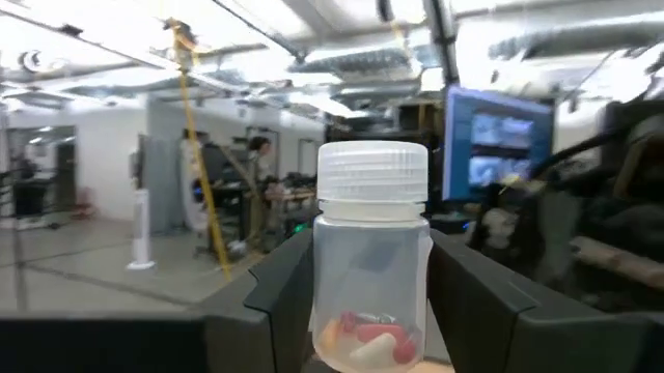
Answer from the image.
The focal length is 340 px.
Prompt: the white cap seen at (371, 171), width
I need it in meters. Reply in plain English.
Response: A grasp on the white cap seen at (371, 171) requires a jaw opening of about 0.017 meters.

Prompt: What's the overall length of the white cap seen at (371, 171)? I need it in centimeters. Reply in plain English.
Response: The physical length of the white cap seen at (371, 171) comes to roughly 3.2 centimeters.

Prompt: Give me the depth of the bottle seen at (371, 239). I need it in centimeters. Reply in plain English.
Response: Along the camera's viewing axis, the bottle seen at (371, 239) is 9.2 centimeters out.

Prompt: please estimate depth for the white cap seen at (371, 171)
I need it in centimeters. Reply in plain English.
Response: Relative to the camera, the white cap seen at (371, 171) sits at a depth of 9.3 centimeters.

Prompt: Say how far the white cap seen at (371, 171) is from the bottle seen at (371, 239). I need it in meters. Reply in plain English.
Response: Measured point to point, the white cap seen at (371, 171) and the bottle seen at (371, 239) are 0.019 meters apart.

